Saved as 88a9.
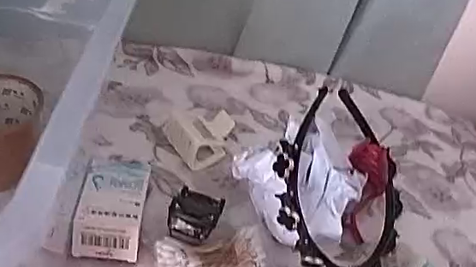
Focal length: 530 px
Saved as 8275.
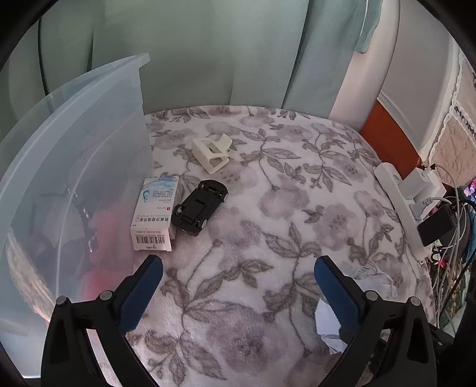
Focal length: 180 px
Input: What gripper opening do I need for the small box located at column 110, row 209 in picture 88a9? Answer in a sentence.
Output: The real-world width of the small box located at column 110, row 209 in picture 88a9 is close to 4.7cm.
